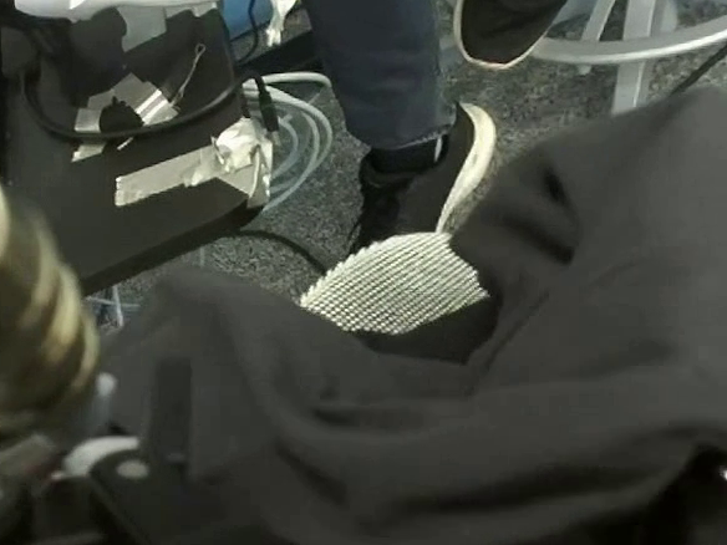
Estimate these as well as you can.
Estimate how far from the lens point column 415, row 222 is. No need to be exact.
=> Depth: 1.05 m.
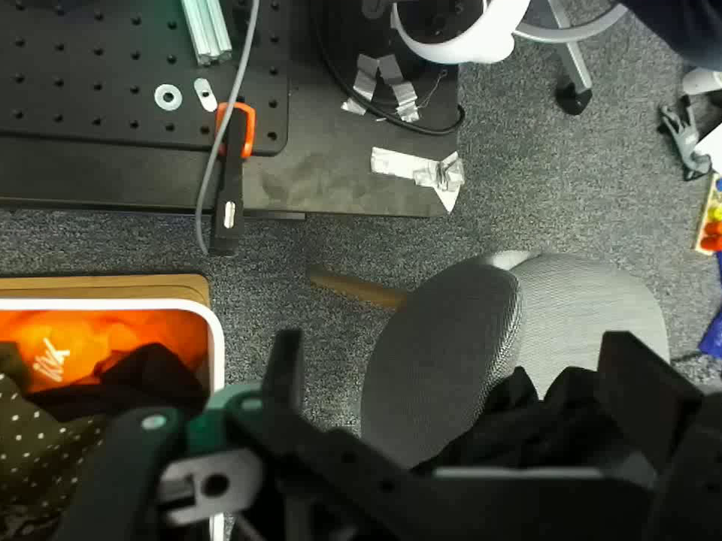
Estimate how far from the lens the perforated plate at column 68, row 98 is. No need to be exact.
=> Depth: 0.40 m.
